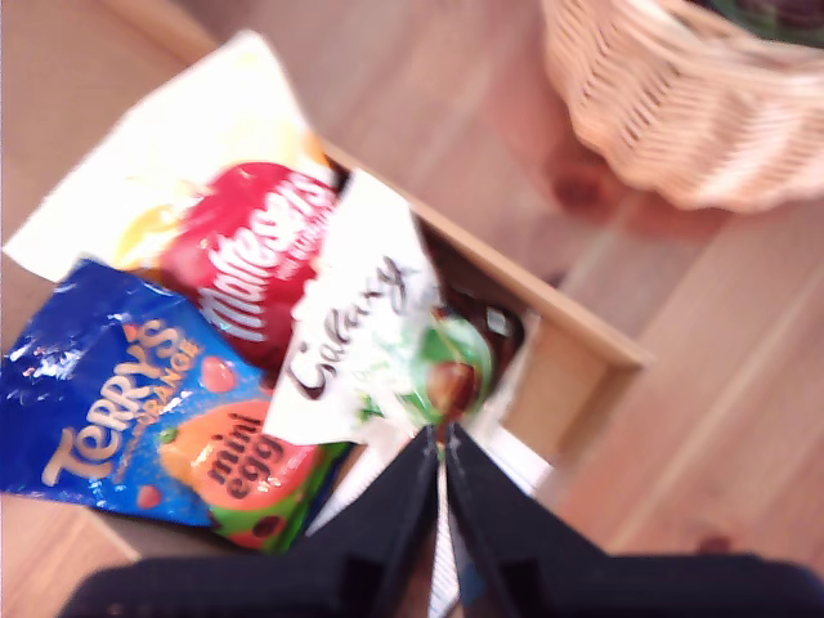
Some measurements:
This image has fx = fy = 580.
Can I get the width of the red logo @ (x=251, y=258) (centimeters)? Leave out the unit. 5.7
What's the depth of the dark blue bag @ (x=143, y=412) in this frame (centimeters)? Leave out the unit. 26.1
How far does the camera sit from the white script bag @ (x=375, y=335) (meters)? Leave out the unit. 0.247
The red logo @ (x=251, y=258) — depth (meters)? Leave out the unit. 0.255
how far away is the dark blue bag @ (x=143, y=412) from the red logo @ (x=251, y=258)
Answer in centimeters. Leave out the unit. 8.5
